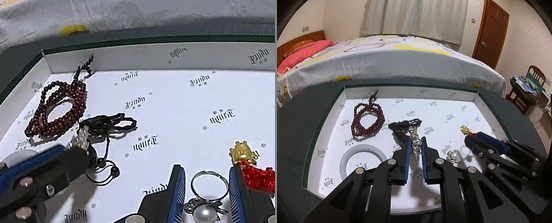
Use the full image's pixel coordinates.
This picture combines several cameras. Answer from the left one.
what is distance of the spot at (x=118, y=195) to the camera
That's 0.163m.
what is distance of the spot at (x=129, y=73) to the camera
That's 0.262m.
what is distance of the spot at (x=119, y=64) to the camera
That's 0.266m.
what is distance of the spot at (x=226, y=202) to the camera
That's 0.132m.
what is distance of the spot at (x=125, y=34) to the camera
That's 0.400m.
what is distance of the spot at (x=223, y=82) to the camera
That's 0.207m.
